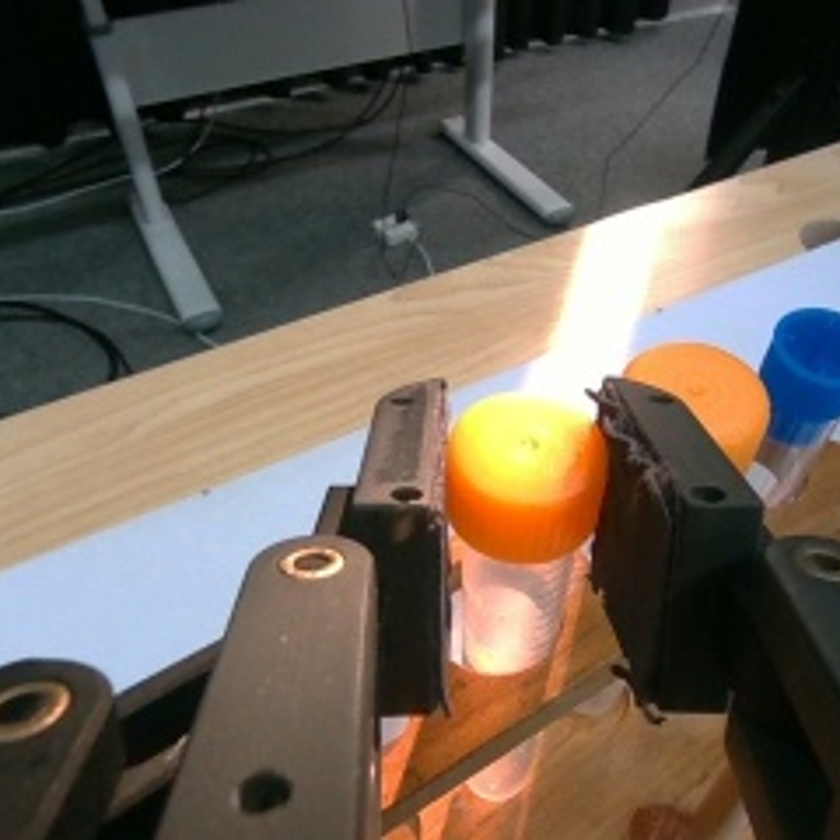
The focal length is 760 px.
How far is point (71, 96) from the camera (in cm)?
175.9
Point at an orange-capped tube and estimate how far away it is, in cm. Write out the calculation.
Location: (691, 369)
Endpoints: (657, 347), (762, 433)
Size in pixels = sqrt((762 - 657)**2 + (433 - 347)**2) = 136 px
Physical size ~ 1.7 cm
Distance = focal length * physical size / size in pixels = 760 * 1.7 / 136 = 9.5 cm
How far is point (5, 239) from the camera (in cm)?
153.6
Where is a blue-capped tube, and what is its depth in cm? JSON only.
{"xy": [820, 365], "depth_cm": 12.2}
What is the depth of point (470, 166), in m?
1.753
